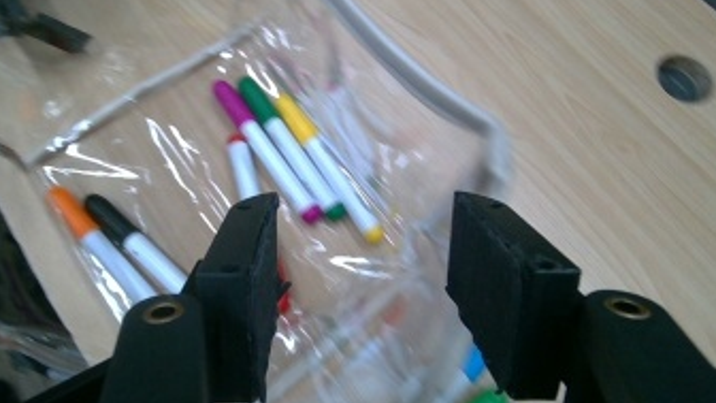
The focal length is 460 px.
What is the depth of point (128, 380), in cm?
5.5
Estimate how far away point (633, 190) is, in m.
0.360
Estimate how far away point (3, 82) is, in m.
0.361
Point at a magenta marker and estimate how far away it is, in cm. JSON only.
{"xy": [301, 201], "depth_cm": 32.5}
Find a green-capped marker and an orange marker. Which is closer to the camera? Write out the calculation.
Green-capped marker: pixel (254, 97), depth ≈ 35.1 cm
Orange marker: pixel (94, 244), depth ≈ 30.8 cm
Compare the depths: 30.8 < 35.1
Answer: orange marker
